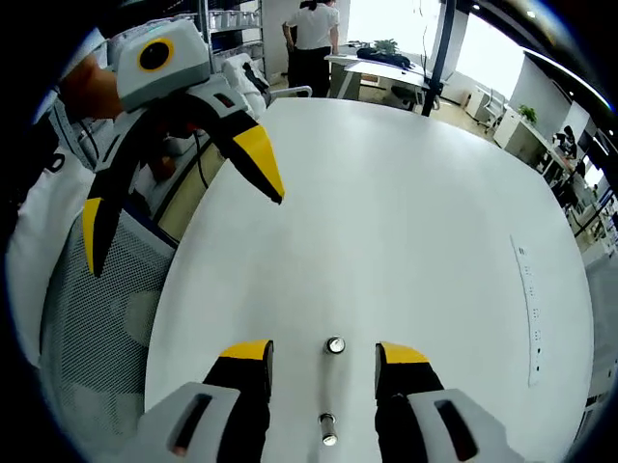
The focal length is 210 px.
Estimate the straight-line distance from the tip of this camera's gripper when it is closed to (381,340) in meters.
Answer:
0.099

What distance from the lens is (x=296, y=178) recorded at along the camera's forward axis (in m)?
0.305

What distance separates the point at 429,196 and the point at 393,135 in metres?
0.193

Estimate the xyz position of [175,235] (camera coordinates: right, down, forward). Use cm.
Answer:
(-96.4, -8.0, 113.5)

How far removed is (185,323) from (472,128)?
425.1 cm

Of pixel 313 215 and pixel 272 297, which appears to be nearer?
pixel 272 297

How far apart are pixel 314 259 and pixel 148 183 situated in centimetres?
170.0

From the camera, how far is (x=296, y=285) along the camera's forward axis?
0.729 feet

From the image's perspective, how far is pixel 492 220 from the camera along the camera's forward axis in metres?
0.284

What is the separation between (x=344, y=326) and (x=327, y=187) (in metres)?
0.196

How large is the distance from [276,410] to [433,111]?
3908 millimetres

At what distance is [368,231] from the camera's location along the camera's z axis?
26.0 centimetres

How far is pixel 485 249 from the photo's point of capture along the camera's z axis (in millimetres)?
252

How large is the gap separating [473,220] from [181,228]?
1.499m

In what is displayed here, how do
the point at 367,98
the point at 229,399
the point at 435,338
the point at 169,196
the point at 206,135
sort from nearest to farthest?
the point at 229,399
the point at 435,338
the point at 169,196
the point at 206,135
the point at 367,98

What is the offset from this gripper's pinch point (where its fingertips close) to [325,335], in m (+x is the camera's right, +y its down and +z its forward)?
(0.003, 0.028, 0.071)

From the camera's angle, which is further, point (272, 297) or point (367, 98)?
point (367, 98)

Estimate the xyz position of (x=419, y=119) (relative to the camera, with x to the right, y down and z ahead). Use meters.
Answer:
(0.299, -0.381, 0.465)

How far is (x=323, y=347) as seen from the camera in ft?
0.623

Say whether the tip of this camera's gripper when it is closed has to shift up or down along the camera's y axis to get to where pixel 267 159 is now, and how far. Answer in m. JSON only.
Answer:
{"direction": "up", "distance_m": 0.118}

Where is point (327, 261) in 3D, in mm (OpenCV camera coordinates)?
(11, 17, 237)

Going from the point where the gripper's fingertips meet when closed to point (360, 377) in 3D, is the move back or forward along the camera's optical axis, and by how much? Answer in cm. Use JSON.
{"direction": "forward", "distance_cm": 4.9}

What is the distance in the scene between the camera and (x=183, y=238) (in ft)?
0.817

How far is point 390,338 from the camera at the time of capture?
19.5cm

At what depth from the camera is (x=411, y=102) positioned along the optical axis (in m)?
1.764

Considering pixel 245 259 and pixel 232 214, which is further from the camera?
pixel 232 214

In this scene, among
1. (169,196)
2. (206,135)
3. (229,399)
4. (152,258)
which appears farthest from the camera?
(206,135)
